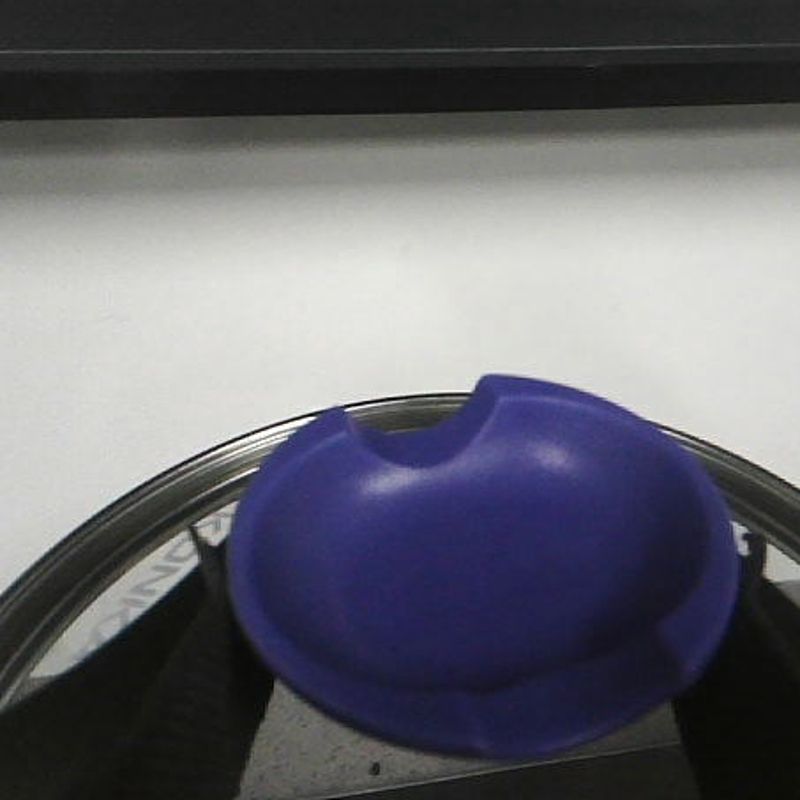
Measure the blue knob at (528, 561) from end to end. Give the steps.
Physical size ≈ 5.6 cm
Edges: (242, 625), (728, 518)
Size in the image = sqrt((728 - 242)^2 + (625 - 518)^2) = 498 px
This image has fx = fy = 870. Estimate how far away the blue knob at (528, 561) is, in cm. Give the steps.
Depth = focal length * physical size / size in the image = 870 * 5.6 / 498 = 9.8 cm
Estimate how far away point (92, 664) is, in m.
0.077
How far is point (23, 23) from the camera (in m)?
0.295
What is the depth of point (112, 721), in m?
0.081
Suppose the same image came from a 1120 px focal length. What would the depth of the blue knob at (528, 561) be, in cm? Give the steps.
Depth = focal length * physical size / size in the image = 1120 * 5.6 / 498 = 12.6 cm
